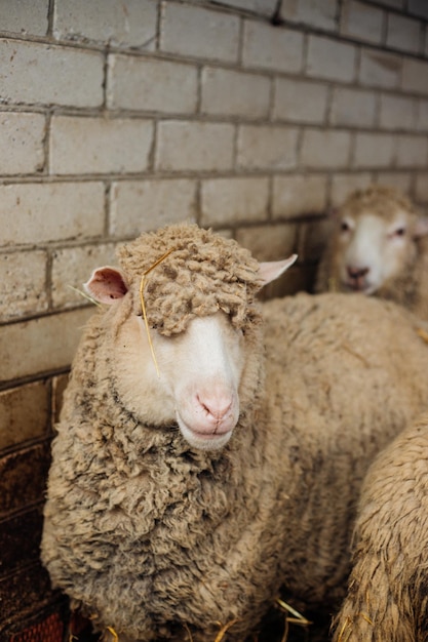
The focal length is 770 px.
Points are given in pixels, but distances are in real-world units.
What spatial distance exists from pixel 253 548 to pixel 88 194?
166 cm

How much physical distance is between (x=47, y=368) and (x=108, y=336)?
0.88m

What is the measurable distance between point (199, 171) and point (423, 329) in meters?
1.42

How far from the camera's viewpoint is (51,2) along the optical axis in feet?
9.83

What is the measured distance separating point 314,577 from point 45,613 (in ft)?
3.82

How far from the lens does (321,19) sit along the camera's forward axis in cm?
480

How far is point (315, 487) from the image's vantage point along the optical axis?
10.1 feet

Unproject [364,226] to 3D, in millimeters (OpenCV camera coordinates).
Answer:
(995, -626, 5070)

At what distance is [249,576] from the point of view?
2695mm

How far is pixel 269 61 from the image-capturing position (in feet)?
14.6

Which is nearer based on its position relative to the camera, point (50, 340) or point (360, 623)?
point (360, 623)

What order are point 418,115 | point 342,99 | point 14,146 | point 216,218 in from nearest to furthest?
1. point 14,146
2. point 216,218
3. point 342,99
4. point 418,115

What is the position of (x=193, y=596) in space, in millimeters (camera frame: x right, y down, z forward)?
(-69, 932, 2602)

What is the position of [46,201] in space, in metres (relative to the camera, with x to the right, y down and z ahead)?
(-0.69, -0.49, 3.17)

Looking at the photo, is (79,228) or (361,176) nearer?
(79,228)

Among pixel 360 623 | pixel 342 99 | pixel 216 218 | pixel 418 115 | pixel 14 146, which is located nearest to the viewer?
pixel 360 623

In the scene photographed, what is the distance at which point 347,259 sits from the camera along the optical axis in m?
4.99

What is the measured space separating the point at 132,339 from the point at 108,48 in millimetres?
1551

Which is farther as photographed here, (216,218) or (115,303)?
(216,218)

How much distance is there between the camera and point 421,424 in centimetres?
277

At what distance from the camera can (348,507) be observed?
125 inches

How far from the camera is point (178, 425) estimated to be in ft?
7.98

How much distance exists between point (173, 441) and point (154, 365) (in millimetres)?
274
